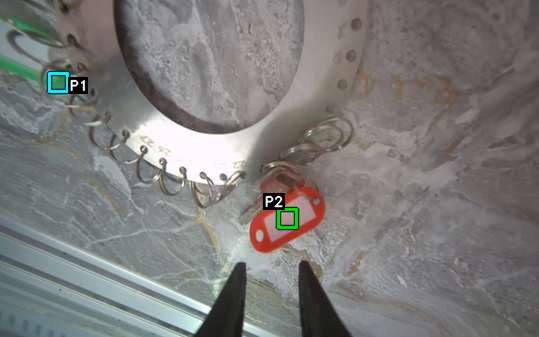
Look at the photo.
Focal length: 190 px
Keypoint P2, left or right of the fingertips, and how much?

0.4 inches to the right.

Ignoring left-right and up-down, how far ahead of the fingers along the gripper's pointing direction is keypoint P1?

About 1.9 inches.

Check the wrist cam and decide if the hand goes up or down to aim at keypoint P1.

Up.

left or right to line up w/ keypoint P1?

Left.

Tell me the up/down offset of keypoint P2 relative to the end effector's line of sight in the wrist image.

0.7 inches up.

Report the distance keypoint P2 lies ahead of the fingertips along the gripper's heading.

About 0.7 inches.

